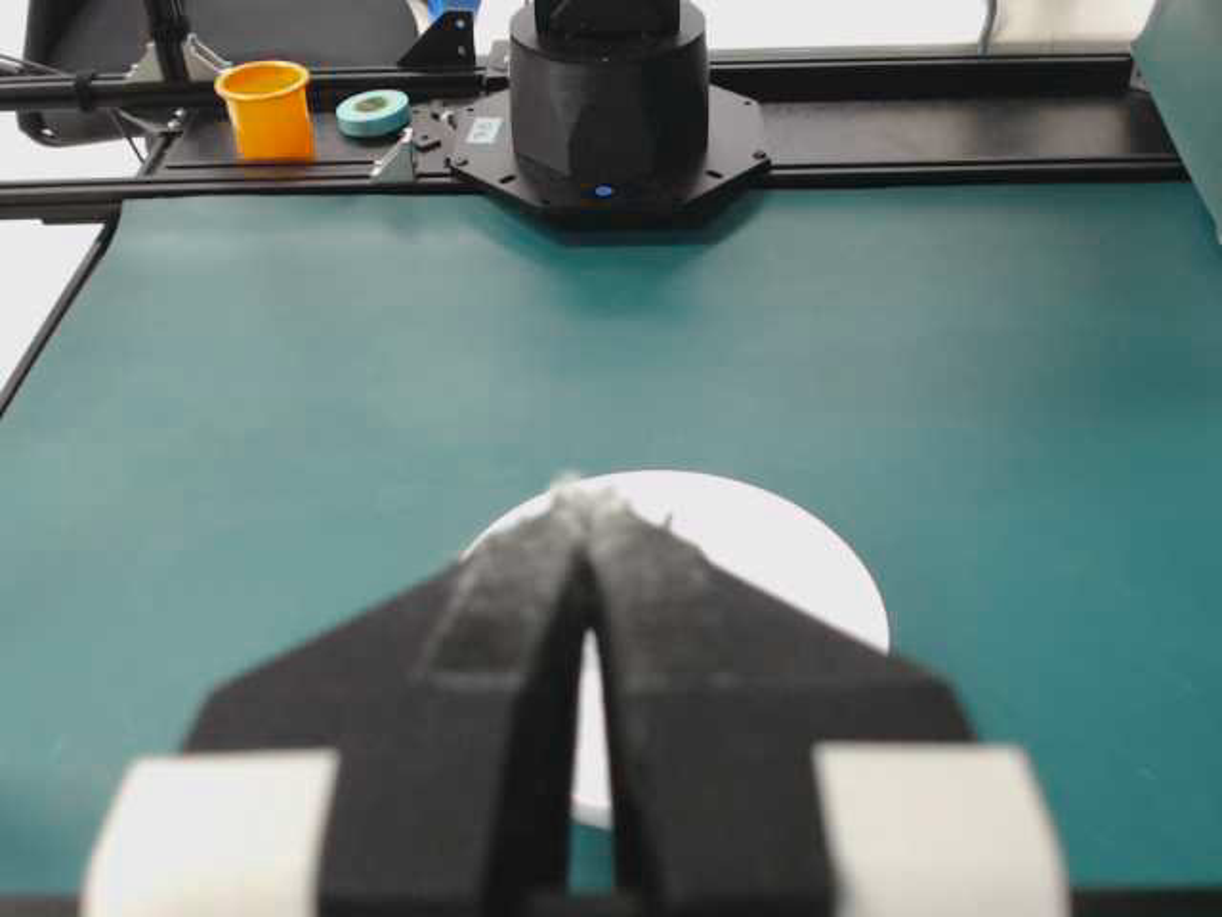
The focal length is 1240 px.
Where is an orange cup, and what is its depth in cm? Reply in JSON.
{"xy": [268, 107], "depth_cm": 81.7}
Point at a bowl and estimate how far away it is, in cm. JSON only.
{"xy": [800, 554], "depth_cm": 45.9}
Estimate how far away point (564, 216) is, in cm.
75.2
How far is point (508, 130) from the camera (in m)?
0.834
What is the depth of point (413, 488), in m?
0.579
